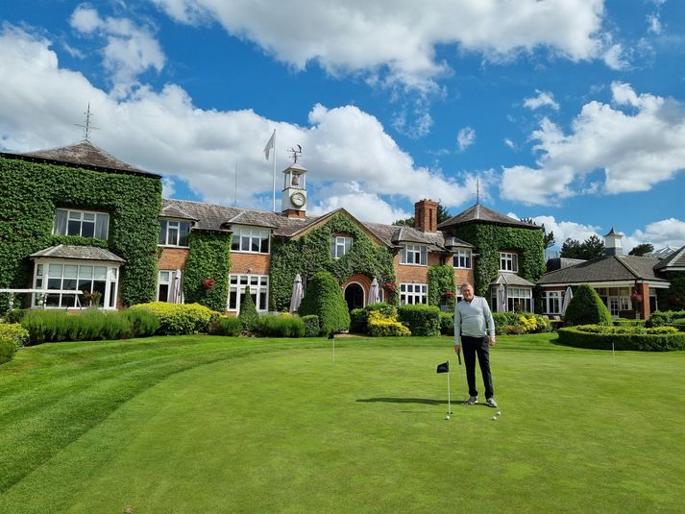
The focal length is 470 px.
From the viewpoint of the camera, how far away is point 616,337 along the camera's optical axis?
22.9m

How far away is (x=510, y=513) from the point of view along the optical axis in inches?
153

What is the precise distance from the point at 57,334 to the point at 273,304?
624 inches

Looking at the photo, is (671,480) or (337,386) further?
(337,386)

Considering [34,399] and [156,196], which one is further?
[156,196]

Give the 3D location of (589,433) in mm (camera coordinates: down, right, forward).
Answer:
(2336, 3262, 6238)

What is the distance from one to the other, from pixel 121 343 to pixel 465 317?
14580 millimetres

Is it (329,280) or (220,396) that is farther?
(329,280)

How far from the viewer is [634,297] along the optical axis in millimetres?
39625

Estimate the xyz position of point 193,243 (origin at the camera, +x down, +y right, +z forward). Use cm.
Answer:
(-88, -972, 3081)

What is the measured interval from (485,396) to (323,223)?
27292mm

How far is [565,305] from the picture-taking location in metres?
36.6

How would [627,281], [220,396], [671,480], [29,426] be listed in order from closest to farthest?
1. [671,480]
2. [29,426]
3. [220,396]
4. [627,281]

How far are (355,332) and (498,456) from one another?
2378 centimetres

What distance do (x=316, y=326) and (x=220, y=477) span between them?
70.1ft

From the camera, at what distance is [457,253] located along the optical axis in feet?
138

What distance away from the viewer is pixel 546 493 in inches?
169

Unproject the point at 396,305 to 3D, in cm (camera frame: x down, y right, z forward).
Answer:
(366, 410, 3600)

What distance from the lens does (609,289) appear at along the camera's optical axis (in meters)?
44.5

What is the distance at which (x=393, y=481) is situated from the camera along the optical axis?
4.55 meters

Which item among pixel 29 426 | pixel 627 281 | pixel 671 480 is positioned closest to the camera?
pixel 671 480

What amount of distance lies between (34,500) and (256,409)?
11.5 feet

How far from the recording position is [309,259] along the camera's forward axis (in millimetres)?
33844
